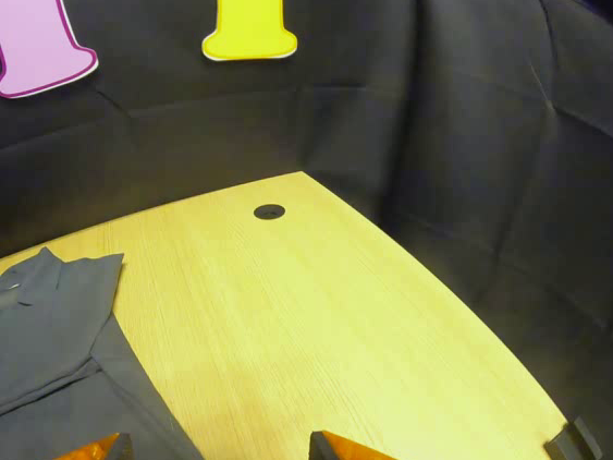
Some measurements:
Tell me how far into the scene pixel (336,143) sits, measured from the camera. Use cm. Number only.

71.3

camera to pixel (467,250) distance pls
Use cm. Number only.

66.5

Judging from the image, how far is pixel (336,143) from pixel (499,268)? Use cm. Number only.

42.8

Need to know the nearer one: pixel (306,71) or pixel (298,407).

pixel (298,407)

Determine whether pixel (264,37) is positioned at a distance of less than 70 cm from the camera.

yes

